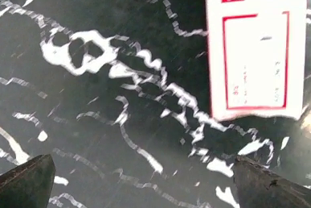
- lateral offset of the small white box at (257, 37) from the gripper fingers?
- right by 4.8 cm
- I'd like the distance from the camera to the small white box at (257, 37).
- approx. 13.0 cm
